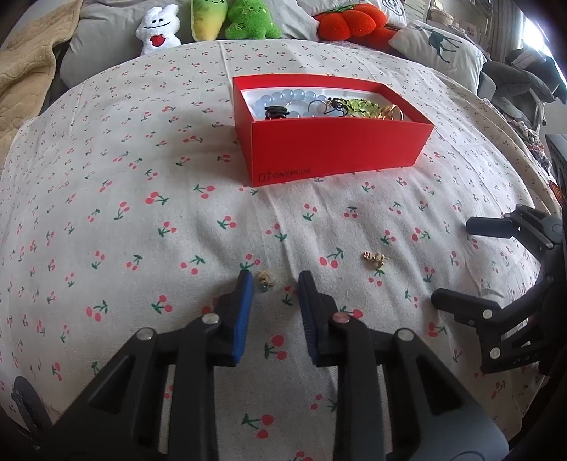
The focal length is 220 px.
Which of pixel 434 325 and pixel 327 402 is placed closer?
pixel 327 402

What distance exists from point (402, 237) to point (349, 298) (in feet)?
0.216

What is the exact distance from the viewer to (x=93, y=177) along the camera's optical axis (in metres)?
0.152

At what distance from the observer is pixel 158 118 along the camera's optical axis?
20.4 centimetres

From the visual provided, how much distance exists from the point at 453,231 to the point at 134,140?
32.2 centimetres

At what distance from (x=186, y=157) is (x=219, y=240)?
0.086 metres

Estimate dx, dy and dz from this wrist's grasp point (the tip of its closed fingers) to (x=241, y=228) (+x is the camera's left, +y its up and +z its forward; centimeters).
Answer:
(2.0, 3.1, 0.3)

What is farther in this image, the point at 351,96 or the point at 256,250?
the point at 351,96

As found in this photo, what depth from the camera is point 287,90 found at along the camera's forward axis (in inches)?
6.63

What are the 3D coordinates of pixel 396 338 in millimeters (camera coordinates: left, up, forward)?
(-45, -42, 63)

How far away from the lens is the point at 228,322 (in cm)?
7.5

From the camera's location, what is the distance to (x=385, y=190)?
164 millimetres

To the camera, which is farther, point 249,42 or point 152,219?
point 249,42

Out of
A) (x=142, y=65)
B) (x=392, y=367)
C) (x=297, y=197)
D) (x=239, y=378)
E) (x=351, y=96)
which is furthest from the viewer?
(x=142, y=65)

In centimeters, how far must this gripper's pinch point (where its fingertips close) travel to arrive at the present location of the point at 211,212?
5.8

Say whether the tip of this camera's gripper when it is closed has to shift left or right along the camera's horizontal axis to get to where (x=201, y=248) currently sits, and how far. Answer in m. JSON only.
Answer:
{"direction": "left", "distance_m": 0.042}

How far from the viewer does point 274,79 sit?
0.173m

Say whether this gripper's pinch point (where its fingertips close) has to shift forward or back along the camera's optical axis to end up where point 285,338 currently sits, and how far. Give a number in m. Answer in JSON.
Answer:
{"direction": "back", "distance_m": 0.032}

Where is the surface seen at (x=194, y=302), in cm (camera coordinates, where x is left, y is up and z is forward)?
(4.2, -4.2, 10.5)

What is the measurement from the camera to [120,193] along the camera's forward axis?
0.140 metres

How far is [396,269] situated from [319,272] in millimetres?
55

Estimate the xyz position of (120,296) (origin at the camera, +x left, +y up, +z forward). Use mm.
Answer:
(90, -43, 100)

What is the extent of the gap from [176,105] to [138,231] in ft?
0.581

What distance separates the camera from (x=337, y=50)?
1.192 feet

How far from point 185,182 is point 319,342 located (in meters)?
0.135

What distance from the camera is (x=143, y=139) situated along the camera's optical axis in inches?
7.25

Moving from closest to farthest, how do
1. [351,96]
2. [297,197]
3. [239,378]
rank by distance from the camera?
[239,378] → [297,197] → [351,96]
